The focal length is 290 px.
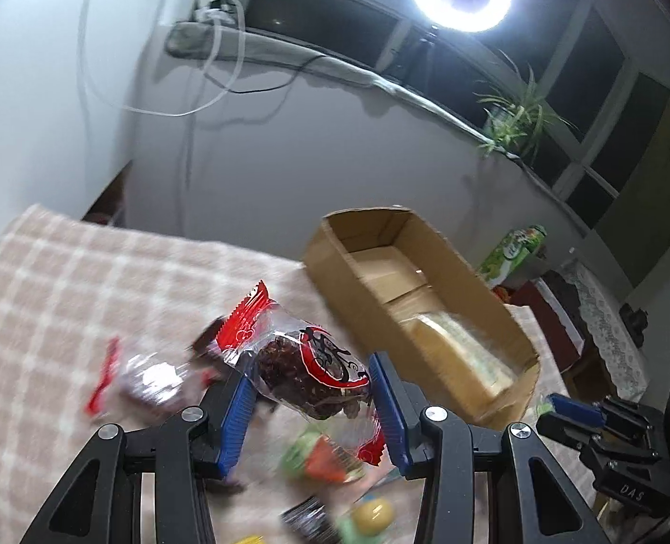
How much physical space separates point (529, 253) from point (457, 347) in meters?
0.779

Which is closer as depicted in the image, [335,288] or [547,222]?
[335,288]

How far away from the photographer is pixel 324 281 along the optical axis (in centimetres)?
27.4

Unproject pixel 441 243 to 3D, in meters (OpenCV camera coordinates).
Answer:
(0.133, -0.036, 0.352)

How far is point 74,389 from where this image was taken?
125 mm

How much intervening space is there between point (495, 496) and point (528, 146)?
0.804 m

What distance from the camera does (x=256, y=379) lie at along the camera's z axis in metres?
0.101

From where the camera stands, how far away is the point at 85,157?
0.310 m

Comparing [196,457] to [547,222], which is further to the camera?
[547,222]

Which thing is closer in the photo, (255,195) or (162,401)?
(162,401)

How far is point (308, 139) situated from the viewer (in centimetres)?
57.9

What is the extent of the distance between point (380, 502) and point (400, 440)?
0.445 feet

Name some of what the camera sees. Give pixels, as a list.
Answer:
- pink checked tabletop (58, 298)

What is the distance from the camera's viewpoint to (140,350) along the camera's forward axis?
0.561 feet

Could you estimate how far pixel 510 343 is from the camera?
11.77 inches

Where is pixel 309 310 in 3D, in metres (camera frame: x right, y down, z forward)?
(-0.023, 0.035, 0.267)

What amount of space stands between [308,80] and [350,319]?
1.579ft

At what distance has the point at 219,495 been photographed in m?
0.130
